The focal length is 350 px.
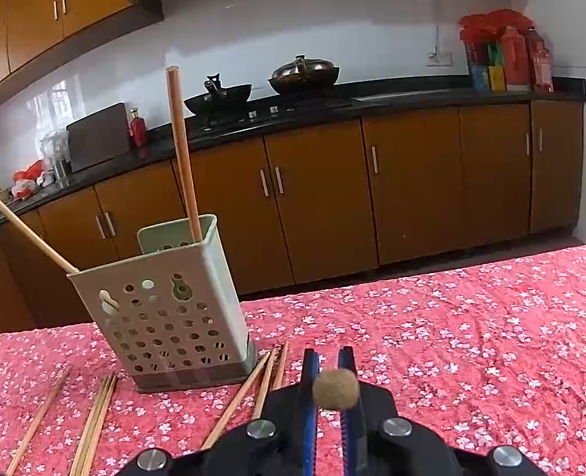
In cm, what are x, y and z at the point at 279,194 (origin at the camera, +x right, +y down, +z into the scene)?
(-5.4, -17.5, 140.6)

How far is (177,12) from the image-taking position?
1.58 meters

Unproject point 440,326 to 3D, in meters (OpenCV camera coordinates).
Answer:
(0.143, 0.086, 0.317)

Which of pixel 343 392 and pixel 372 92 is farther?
pixel 372 92

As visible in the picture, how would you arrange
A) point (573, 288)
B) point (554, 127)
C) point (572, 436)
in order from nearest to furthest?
point (572, 436) → point (573, 288) → point (554, 127)

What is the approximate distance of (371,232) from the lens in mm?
1487

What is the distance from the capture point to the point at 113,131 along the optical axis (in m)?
1.75

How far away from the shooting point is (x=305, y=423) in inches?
3.10

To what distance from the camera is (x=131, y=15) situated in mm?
1342

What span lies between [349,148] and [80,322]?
62.80 inches

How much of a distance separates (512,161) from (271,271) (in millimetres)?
1199

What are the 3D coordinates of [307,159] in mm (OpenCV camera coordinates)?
(52, -305, 1356)

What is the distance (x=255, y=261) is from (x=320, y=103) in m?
0.75

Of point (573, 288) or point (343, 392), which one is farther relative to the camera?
point (573, 288)

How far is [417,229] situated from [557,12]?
1.45 m

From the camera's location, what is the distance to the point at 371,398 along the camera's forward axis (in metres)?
0.09

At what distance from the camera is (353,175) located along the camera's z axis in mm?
1383

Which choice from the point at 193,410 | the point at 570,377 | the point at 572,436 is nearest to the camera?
the point at 572,436

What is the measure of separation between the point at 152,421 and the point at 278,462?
10.48 inches

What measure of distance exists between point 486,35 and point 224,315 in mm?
1937

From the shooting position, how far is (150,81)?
5.643 ft

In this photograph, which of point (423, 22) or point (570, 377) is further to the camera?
point (423, 22)

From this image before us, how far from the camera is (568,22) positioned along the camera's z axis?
3.658ft
